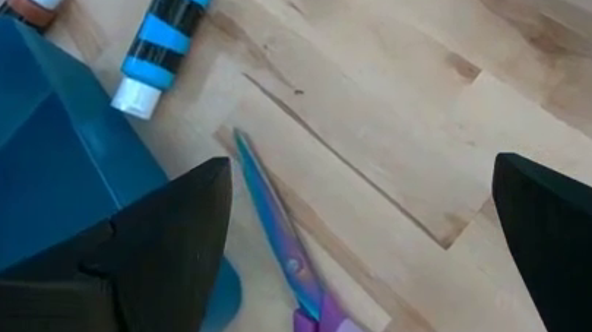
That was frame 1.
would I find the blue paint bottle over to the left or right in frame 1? Left.
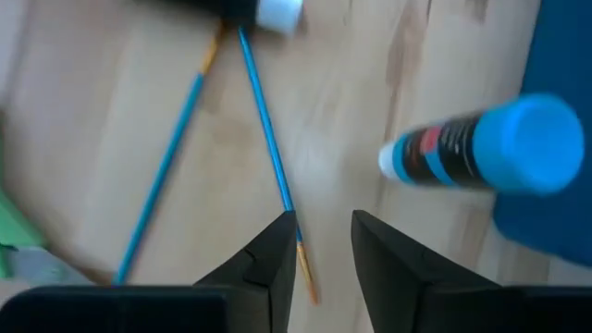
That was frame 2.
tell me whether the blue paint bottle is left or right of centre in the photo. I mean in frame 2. Right.
